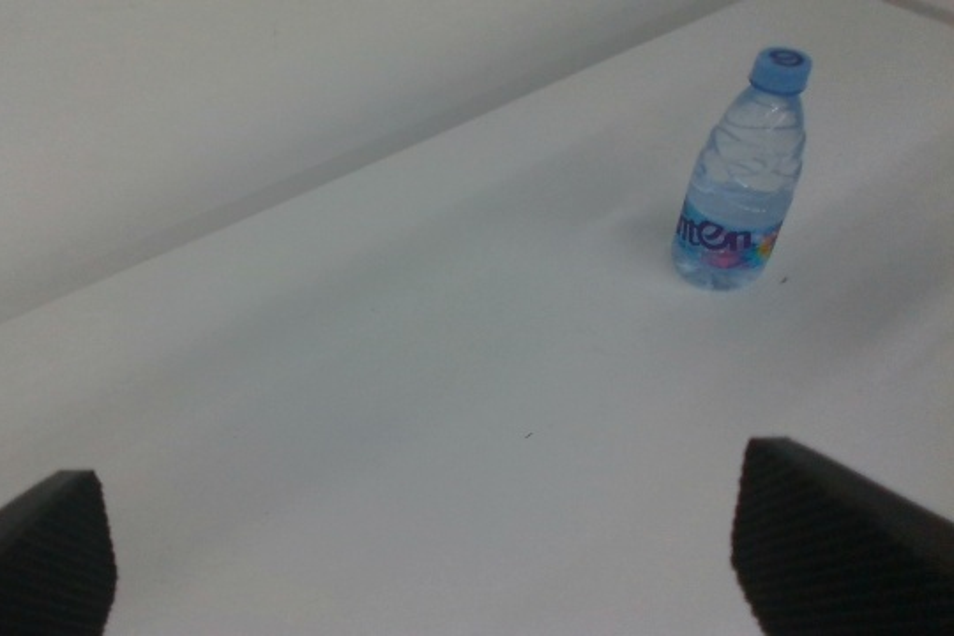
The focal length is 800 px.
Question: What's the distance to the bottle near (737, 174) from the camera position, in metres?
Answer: 0.497 metres.

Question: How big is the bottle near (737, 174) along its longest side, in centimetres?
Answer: 16.1 centimetres.

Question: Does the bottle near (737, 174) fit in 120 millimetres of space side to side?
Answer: Yes.

